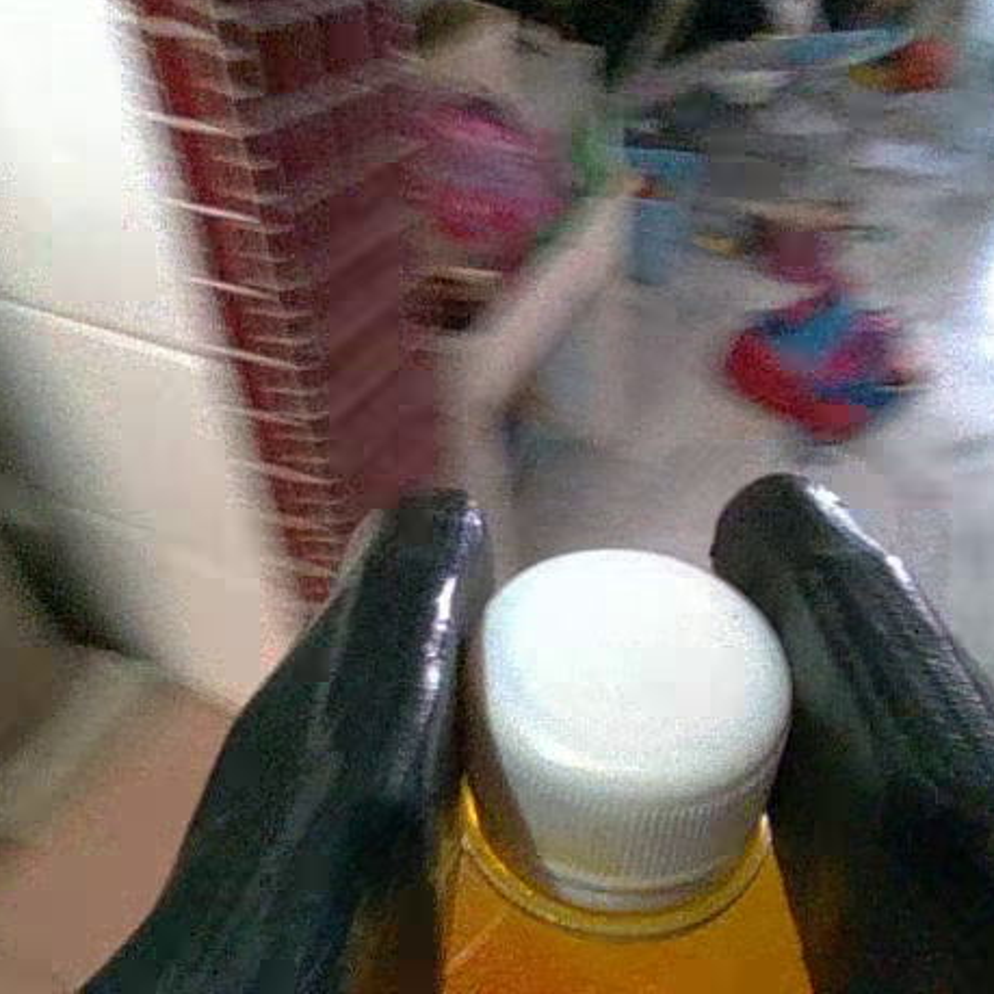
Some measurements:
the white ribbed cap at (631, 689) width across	2.4 centimetres.
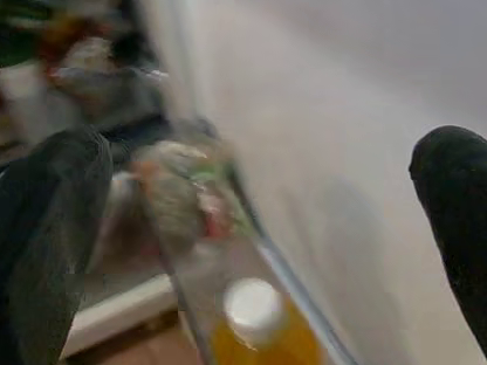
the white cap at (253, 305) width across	3.5 centimetres.
